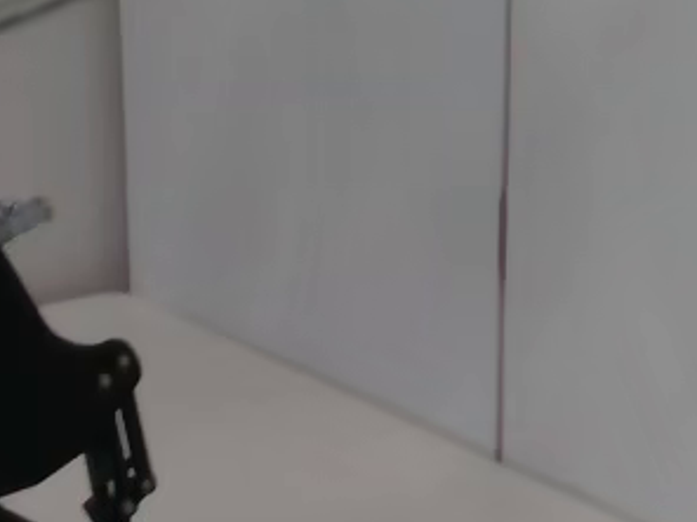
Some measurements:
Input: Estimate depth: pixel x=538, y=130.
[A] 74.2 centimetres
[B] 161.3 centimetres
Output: [A] 74.2 centimetres
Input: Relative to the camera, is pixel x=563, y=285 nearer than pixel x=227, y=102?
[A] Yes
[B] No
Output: [A] Yes
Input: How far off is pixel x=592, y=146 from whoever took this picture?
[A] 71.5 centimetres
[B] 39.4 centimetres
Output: [A] 71.5 centimetres
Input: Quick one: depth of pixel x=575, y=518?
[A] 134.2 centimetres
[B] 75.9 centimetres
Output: [B] 75.9 centimetres
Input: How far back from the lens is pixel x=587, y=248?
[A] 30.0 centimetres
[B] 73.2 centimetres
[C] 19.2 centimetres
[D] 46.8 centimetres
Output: [B] 73.2 centimetres
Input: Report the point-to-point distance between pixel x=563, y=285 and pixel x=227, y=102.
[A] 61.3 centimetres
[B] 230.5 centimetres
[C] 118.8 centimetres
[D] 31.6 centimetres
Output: [D] 31.6 centimetres
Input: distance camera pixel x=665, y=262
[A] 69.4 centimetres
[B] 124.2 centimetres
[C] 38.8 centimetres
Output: [A] 69.4 centimetres
